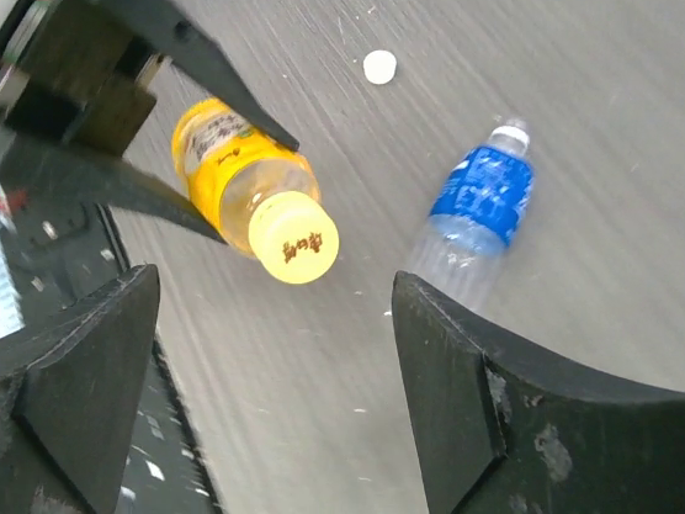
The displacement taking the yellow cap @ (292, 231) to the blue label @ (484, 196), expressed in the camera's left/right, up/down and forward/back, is 6.0 inches to the right, 0.9 inches up and 8.6 inches forward.
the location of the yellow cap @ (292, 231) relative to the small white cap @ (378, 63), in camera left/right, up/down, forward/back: 3.6 inches to the left, 6.3 inches down and 13.3 inches back
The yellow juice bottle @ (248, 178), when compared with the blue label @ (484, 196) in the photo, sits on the left.
